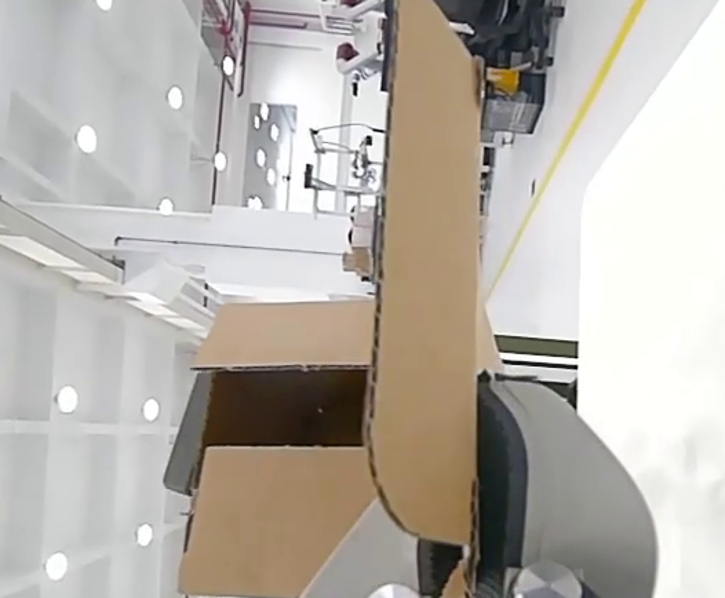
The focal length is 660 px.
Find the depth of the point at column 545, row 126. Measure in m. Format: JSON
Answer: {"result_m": 3.89}
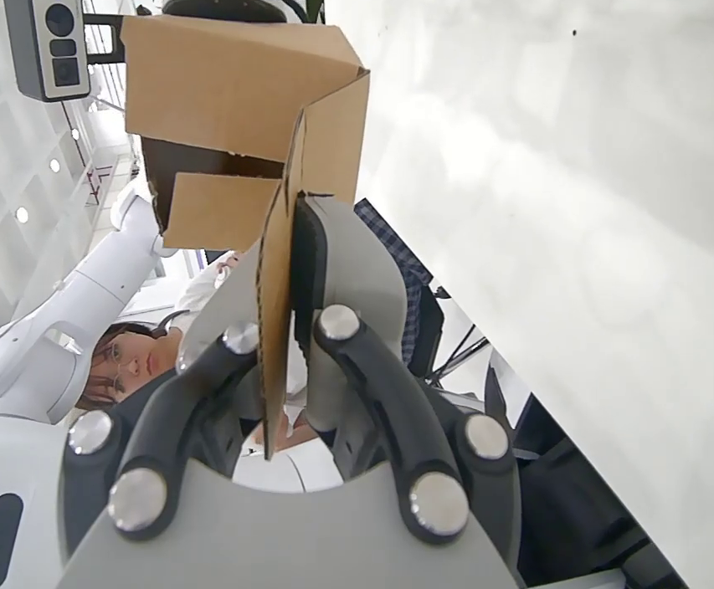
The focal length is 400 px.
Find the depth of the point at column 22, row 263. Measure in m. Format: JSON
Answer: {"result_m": 4.17}
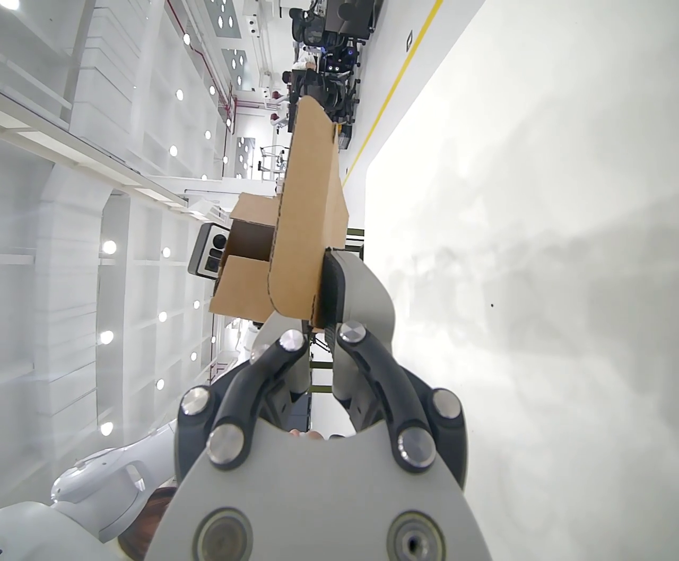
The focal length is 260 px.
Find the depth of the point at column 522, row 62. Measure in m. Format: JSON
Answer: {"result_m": 0.20}
